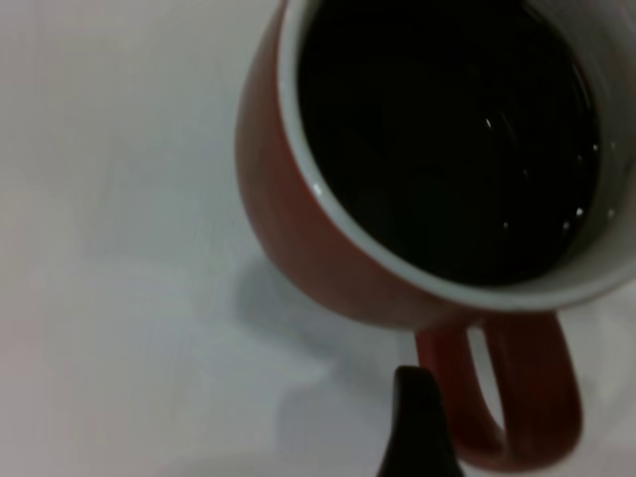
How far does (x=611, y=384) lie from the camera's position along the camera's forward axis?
0.212 metres

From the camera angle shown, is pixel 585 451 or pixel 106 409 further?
pixel 585 451

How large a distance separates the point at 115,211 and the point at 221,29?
0.226 ft

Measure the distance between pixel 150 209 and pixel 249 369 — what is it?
60 mm

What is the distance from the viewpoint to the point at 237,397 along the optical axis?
0.194m

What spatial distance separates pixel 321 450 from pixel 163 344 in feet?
0.201

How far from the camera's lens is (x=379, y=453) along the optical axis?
7.84 inches

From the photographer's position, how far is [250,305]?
0.643 ft

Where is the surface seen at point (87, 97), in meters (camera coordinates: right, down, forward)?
(-0.071, -0.046, 0.192)

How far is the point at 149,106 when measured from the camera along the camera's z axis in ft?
0.640

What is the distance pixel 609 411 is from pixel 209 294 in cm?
14.4

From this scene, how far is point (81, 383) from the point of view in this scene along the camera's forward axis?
187 mm

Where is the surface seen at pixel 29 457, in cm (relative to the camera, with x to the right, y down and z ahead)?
(-8.5, 6.5, 18.4)

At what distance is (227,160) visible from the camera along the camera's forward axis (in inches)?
7.78

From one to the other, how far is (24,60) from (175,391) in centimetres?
11.4

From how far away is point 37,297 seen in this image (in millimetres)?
187

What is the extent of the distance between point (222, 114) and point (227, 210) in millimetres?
31

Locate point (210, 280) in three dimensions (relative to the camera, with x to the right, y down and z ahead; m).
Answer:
(-0.033, 0.012, 0.195)

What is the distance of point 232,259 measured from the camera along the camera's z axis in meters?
0.196
